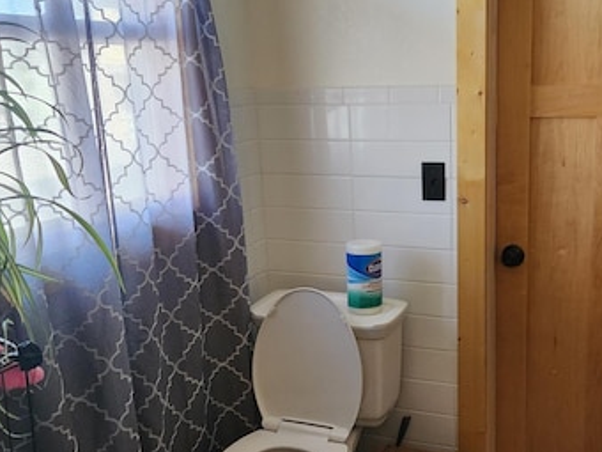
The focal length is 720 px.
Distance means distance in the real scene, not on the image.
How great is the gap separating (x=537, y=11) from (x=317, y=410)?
1345mm

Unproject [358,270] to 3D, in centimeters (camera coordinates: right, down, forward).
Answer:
(18, 13, 217)

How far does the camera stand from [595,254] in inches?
82.1

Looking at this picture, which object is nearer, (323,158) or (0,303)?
(0,303)

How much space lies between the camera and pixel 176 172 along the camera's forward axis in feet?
6.67

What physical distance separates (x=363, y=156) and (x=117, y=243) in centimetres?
81

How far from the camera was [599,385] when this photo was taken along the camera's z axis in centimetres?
215

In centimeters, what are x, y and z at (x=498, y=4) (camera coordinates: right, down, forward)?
(58, -65, 209)

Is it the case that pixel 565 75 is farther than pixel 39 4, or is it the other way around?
pixel 565 75

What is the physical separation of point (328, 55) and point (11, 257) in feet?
4.42

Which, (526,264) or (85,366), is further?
(526,264)

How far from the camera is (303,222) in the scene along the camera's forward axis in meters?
2.44

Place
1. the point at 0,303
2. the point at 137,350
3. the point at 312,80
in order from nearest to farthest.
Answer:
the point at 0,303 → the point at 137,350 → the point at 312,80

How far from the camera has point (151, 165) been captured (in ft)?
6.47

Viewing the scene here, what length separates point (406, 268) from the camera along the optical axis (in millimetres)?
2282

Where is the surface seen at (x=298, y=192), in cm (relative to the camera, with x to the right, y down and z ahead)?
(0, -11, 243)

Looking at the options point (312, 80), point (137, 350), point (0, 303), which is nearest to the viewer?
point (0, 303)

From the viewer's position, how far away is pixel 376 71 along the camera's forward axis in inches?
87.5

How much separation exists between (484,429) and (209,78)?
136 centimetres

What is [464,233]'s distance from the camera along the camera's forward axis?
2137 millimetres

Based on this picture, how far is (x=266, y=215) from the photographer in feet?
8.20

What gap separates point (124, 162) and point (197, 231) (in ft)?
1.07

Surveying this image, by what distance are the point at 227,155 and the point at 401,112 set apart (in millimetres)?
536
